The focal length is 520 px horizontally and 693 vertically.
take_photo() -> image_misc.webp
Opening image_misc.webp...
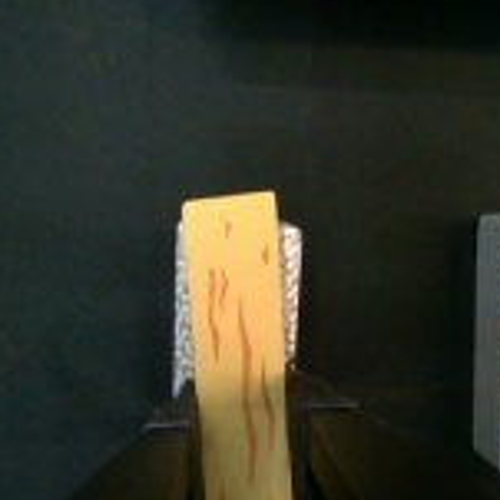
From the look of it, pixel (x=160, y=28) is 172 mm from the camera.
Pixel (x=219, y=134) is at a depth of 175 mm.
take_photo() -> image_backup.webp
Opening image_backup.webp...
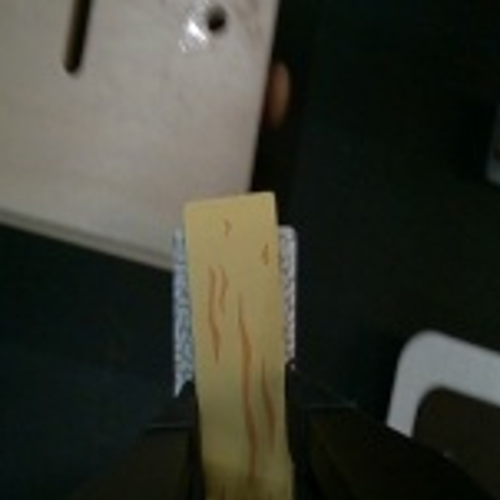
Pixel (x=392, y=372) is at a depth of 304 mm.
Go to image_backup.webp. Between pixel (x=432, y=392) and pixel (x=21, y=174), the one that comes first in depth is pixel (x=21, y=174).
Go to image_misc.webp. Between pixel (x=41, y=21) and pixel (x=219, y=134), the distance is 62 mm.
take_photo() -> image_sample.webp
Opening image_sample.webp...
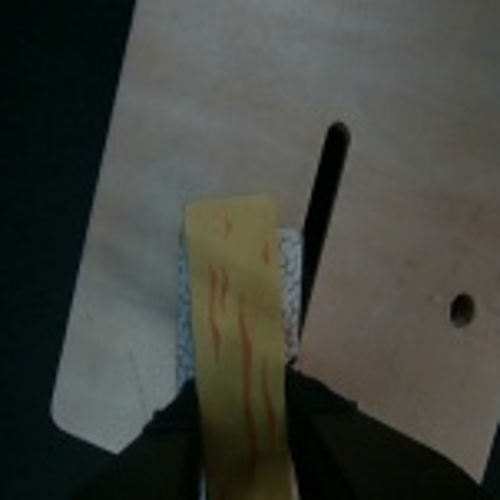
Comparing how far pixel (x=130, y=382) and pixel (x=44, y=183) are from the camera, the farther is pixel (x=44, y=183).
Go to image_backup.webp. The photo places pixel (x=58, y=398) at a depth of 292 mm.
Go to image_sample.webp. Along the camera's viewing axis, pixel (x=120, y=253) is 202 mm out.
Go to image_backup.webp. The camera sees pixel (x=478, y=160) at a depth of 315 mm.
